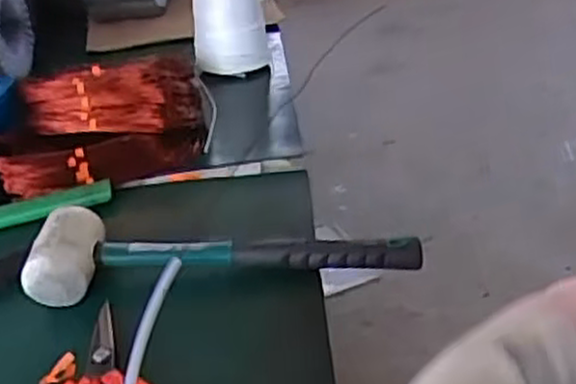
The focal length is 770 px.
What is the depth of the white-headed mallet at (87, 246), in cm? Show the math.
Edges: (26, 256), (422, 256)
True size ≈ 29.1 cm
Size in the image = 422 − 26 = 396 px
Depth = focal length × true size ÷ size in the image = 770 × 29.1 ÷ 396 = 56.6 cm
